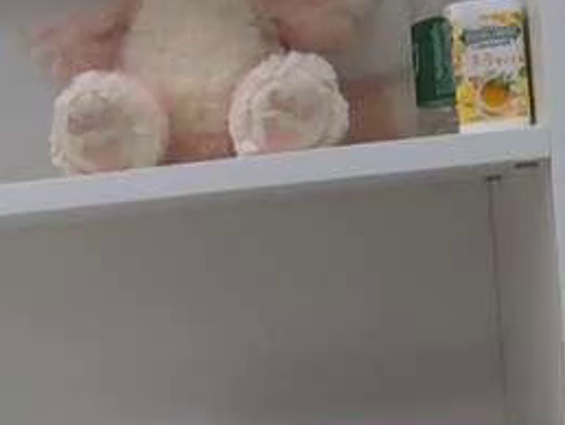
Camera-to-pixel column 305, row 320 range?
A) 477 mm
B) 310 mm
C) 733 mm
C)
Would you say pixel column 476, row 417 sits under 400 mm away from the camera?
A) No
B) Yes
A)
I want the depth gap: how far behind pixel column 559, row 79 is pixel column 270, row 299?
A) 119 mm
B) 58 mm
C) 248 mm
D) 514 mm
C)
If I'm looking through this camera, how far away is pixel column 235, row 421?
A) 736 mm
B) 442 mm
A)
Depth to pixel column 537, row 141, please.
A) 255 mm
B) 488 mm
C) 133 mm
B)
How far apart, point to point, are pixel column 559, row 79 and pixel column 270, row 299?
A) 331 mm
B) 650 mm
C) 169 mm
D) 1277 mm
A)
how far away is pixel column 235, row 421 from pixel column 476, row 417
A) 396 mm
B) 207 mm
B)
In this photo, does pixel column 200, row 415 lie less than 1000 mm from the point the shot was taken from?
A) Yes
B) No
A)
